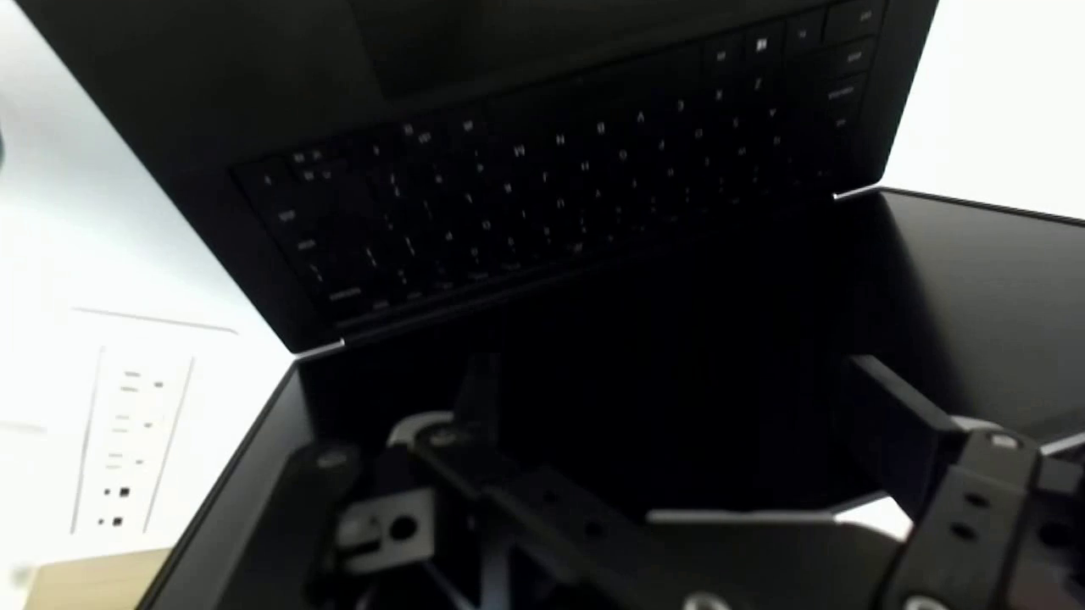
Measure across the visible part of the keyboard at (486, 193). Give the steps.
Real size ≈ 28.9 cm
Endpoints: (281, 248), (862, 93)
Apparent size = √((862 - 281)² + (248 - 93)²) = 601 px
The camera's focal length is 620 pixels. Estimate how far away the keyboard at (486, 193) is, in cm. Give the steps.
Distance from the camera = focal length · real size / apparent size = 620 · 28.9 / 601 = 29.8 cm
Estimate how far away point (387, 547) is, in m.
0.112
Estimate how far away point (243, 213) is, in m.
0.268
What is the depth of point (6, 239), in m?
0.259
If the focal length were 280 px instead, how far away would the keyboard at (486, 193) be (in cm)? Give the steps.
Distance from the camera = focal length · real size / apparent size = 280 · 28.9 / 601 = 13.5 cm
